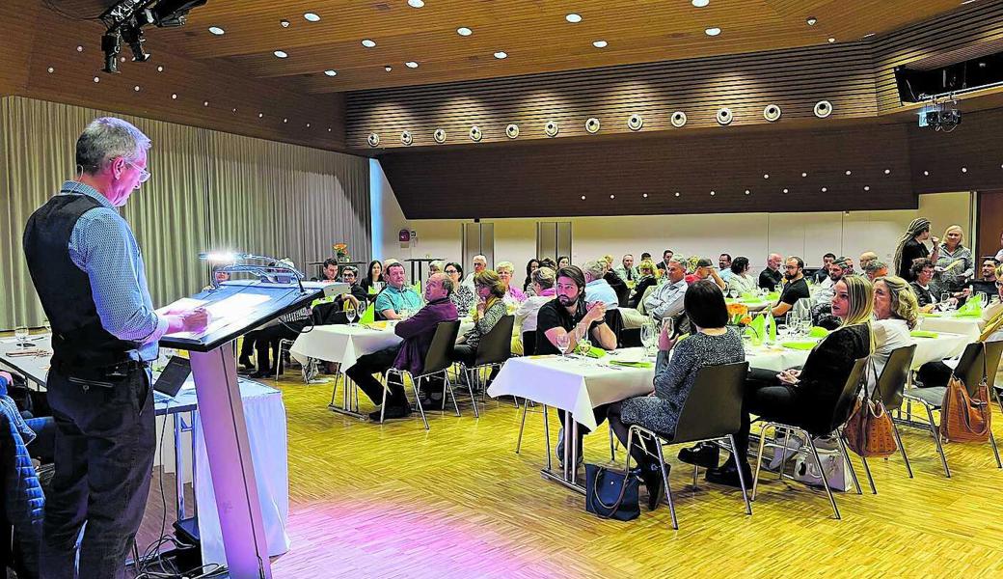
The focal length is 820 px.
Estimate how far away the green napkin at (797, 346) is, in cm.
553.5
